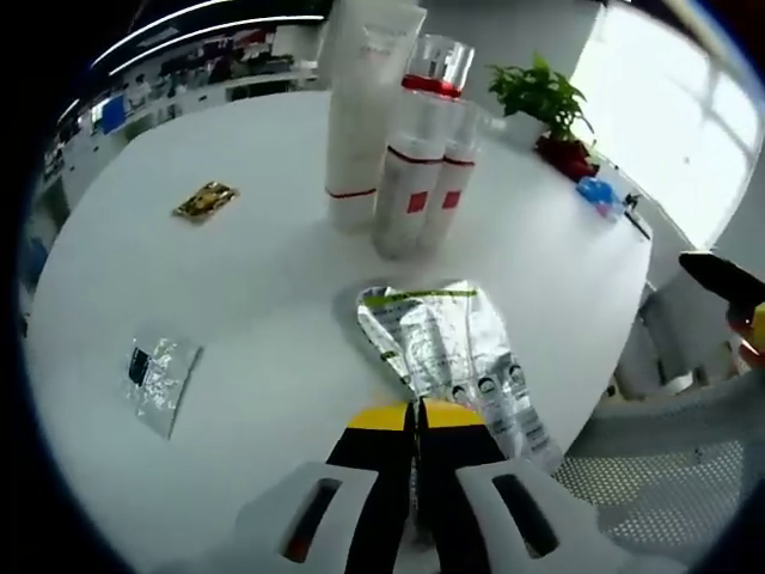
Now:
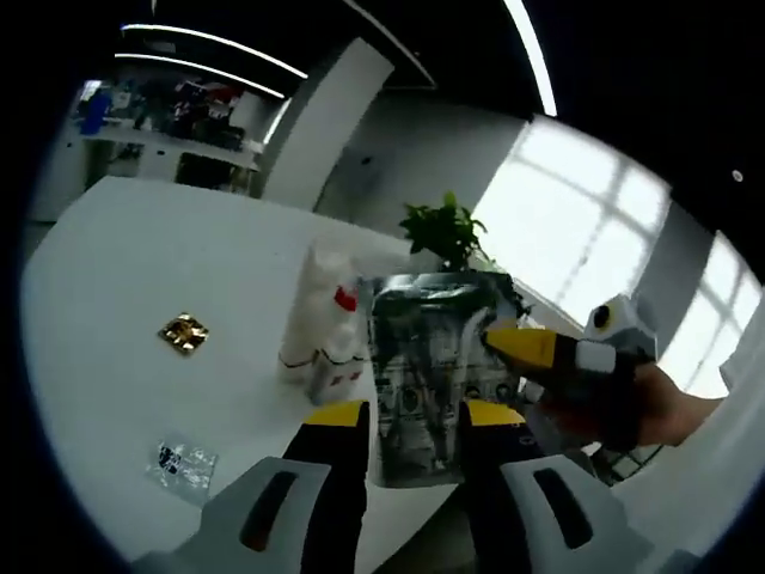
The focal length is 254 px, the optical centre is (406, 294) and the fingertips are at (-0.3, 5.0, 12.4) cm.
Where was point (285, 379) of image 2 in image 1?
[341, 226]
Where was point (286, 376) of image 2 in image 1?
[342, 220]
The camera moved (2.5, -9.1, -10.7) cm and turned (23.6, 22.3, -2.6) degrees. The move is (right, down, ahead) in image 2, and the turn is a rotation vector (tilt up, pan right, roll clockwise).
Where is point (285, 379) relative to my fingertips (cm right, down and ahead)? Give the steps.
Match in image 1: (341, 226)
Lens distortion: too large to triangulate
Depth: about 28.0 cm
Right of the camera: about -15.3 cm
Down from the camera: about 10.7 cm
From the fingertips = (right, down, depth) - fingertips = (-15.3, 10.7, 28.0) - (-0.3, 5.0, 12.4) = (-15.0, 5.7, 15.6) cm
Between the fingers? no
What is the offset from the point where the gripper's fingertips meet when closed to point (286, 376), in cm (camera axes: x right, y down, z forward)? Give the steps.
Match in image 1: (342, 220)
Lens distortion: too large to triangulate
Depth: about 27.8 cm
Right of the camera: about -15.0 cm
Down from the camera: about 10.1 cm
From the fingertips = (right, down, depth) - fingertips = (-15.0, 10.1, 27.8) - (-0.3, 5.0, 12.4) = (-14.7, 5.1, 15.4) cm
Between the fingers? no
